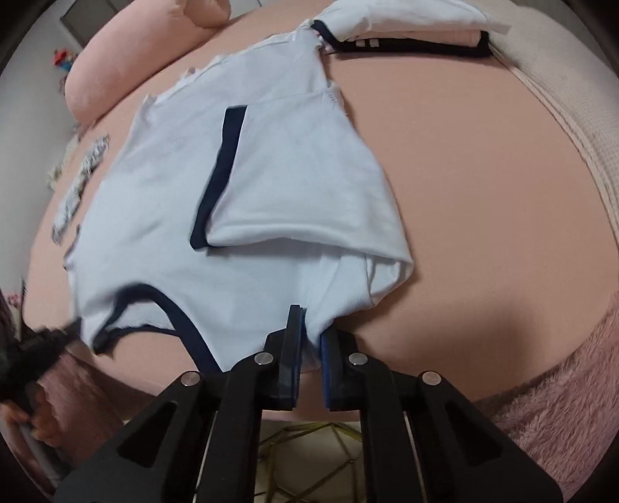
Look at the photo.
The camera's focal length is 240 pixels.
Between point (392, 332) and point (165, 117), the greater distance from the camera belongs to point (165, 117).
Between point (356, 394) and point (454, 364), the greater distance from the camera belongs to point (454, 364).
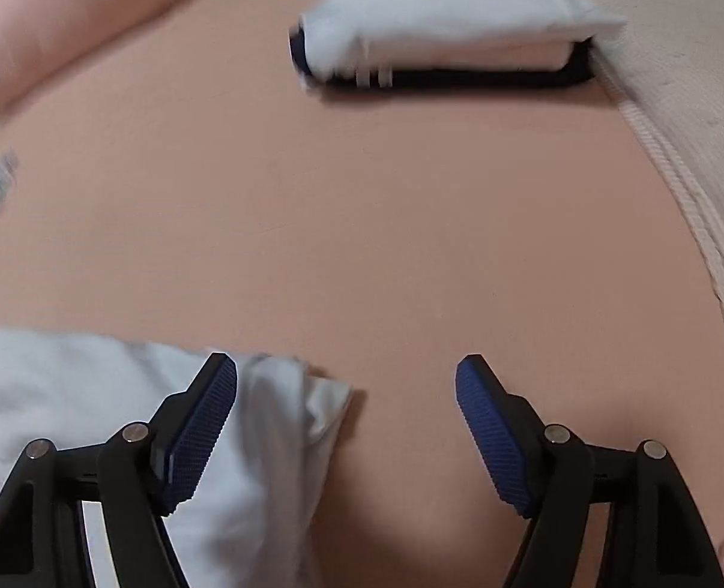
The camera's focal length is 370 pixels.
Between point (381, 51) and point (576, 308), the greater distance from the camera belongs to point (381, 51).
